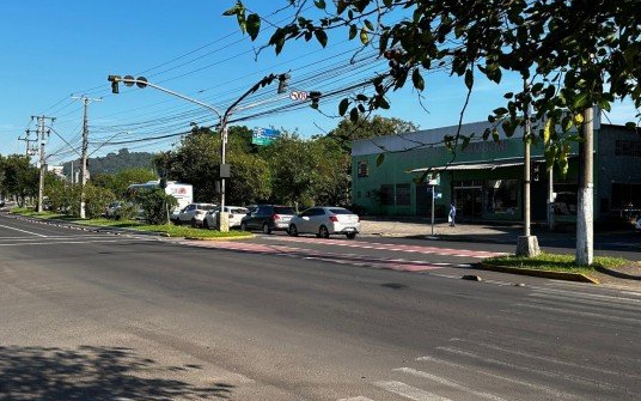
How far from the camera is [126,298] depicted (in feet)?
38.7

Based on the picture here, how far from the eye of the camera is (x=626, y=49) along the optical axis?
312cm

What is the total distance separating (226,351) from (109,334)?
6.25ft

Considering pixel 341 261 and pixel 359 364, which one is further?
pixel 341 261

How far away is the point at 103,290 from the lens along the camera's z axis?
12.9 m

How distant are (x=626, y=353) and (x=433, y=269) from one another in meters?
10.1

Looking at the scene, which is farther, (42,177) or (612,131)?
(42,177)

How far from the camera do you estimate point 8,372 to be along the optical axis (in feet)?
21.2

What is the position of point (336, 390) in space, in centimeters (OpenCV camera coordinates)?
(15, 175, 597)

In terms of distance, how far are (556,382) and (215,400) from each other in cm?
327

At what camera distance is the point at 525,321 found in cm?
970

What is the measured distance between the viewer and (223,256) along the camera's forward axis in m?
21.3

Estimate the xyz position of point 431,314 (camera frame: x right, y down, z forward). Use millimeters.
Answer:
(1737, 1788, 10290)

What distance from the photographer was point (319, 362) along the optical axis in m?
7.08

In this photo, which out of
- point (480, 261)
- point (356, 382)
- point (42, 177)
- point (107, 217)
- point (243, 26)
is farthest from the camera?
point (42, 177)

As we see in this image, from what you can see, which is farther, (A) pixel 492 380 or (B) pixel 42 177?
(B) pixel 42 177

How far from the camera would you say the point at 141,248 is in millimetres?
24915

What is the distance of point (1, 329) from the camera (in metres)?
8.73

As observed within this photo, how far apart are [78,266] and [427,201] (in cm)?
3596

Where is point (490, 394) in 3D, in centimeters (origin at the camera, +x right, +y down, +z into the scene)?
(154, 175, 593)

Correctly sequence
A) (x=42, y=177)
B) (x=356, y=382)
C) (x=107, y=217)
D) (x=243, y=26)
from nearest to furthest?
(x=243, y=26)
(x=356, y=382)
(x=107, y=217)
(x=42, y=177)

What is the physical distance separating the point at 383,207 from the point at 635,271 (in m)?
39.0

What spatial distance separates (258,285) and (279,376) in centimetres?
743
